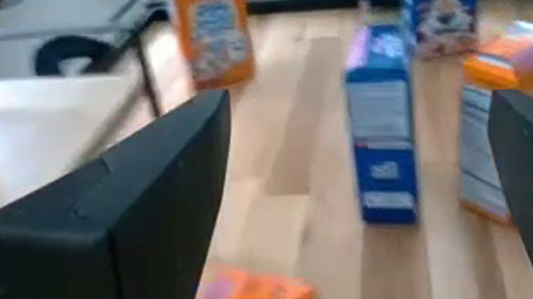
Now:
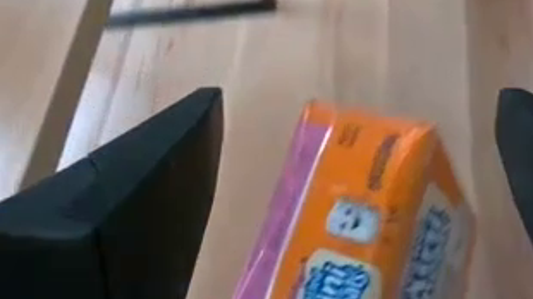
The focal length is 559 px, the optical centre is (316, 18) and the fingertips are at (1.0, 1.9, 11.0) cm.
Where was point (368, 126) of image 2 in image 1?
[266, 282]
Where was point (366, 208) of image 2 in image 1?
out of view
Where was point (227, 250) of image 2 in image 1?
out of view
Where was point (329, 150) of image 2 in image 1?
[235, 295]
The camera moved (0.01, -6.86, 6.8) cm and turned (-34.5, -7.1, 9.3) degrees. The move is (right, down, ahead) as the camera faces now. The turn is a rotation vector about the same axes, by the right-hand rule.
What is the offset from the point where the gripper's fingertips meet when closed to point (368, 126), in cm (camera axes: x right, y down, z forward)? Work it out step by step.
Match in image 1: (266, 282)
Lens distortion: small
With the camera's turn undone = (266, 282) rotated by (34.5, 7.1, -9.3) degrees = (352, -73)
Disparity in y = -73 - 126 = -199 px
Pixels from centre = -73 - 18 = -91 px
Depth = (focal length × move down - pixels from centre × move ahead) / disparity = (559 × (-6.86) - (-91) × 6.8) / (-199) = (-3834.74 - (-618.8)) / (-199) = -3215.94 / (-199) = 16.2 cm
Right of the camera = (x - centre x) × depth / focal length = (368 - 316) × 16.2 / 559 = 1.5 cm
Down from the camera = (y - centre y) × depth / focal length = (126 - 18) × 16.2 / 559 = 3.1 cm
From the fingertips = (right, down, depth) - fingertips = (1.5, 3.1, 16.2) - (1.0, 1.9, 11.0) = (0.5, 1.2, 5.2) cm
Would closing now pinch that exact spot? no
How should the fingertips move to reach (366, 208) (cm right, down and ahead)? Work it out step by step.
Match in image 1: out of view, so can't triangulate
Estimated depth ≈ 15.1 cm
Right of the camera = (x - centre x) × depth / focal length = (366 - 316) × 15.1 / 559 = 1.4 cm
Down from the camera = (y - centre y) × depth / focal length = (208 - 18) × 15.1 / 559 = 5.1 cm
From the fingertips = (right, down, depth) - fingertips = (1.4, 5.1, 15.1) - (1.0, 1.9, 11.0) = (0.4, 3.2, 4.1) cm
Would closing now pinch that exact spot? no
